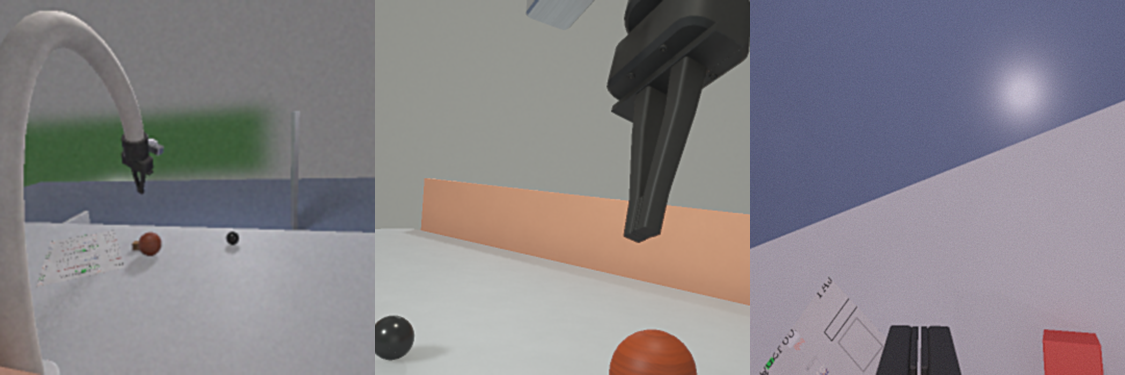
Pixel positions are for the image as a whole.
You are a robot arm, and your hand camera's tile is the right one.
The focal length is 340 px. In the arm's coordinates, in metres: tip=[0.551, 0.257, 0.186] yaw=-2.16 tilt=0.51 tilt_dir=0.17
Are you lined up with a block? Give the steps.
Block: at (1071, 353)
Where the gripper would land: (991, 287)
Offset right in the image ≈ 0.053 m
Offset up in the image ≈ -0.031 m
Image right, in the arm's axes = (cos(yaw), sin(yaw)) = (cos(-2.16), sin(-2.16)) = (-0.556, -0.831)
Image up, in the arm's axes = (-sin(yaw), cos(yaw)) = (0.831, -0.556)
Move = offset right × image right + offset up × image up = 0.053 × (-0.556, -0.831) + (-0.031) × (0.831, -0.556) = (-0.055, -0.027) m
Target = tip + move = (0.551, 0.257) + (-0.055, -0.027) = (0.496, 0.230) m
Distance to move = √((-0.055)² + (-0.027)²) = 0.061 m
Lined up (within 0.02 m)? 0.061 ≥ 0.02, so no
